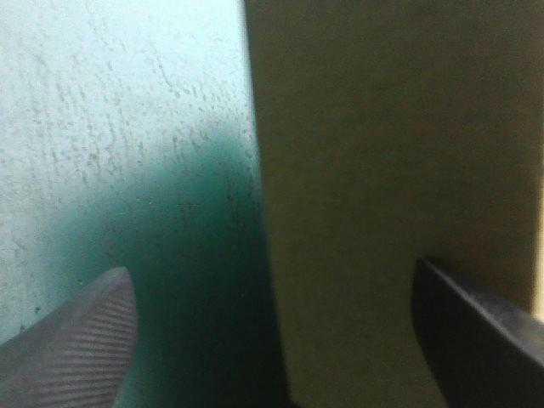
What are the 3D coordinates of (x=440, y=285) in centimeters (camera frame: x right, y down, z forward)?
(4.1, 2.4, 10.1)

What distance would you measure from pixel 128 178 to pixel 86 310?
25.4 centimetres

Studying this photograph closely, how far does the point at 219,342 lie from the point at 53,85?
0.780ft

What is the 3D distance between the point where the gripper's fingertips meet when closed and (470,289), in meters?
0.051

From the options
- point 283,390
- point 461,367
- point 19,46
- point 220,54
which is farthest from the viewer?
point 220,54

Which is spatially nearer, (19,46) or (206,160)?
(19,46)

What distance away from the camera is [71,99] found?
1.058 ft

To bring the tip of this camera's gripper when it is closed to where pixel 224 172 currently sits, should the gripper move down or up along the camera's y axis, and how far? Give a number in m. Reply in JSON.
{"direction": "up", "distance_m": 0.042}

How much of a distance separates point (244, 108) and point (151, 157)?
0.395 ft

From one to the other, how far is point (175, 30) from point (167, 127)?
0.103m

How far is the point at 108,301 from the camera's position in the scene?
0.332 feet

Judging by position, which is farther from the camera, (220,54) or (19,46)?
(220,54)

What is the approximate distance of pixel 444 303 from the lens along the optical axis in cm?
10.0

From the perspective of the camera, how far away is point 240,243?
0.381m

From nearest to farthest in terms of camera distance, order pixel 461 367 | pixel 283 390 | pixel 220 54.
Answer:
pixel 461 367 < pixel 283 390 < pixel 220 54

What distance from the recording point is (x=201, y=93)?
40.0 cm

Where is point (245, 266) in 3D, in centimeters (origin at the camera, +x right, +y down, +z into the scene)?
(-2.1, 7.5, 37.8)

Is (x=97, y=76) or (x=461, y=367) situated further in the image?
(x=97, y=76)

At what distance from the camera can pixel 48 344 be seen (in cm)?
7.9

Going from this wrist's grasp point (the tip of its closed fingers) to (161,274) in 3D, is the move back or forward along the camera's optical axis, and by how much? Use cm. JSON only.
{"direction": "forward", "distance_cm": 20.8}

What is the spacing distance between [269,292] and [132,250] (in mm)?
134

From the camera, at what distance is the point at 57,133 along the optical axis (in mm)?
309

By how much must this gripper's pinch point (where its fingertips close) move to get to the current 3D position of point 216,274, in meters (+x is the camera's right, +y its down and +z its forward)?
(-0.046, 0.046, 0.238)

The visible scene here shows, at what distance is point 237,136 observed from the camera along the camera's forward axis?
41.3cm

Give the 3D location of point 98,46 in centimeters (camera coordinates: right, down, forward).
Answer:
(-14.0, -11.2, 34.7)

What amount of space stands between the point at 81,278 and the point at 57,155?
9.0 cm

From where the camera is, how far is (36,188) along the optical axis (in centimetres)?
29.1
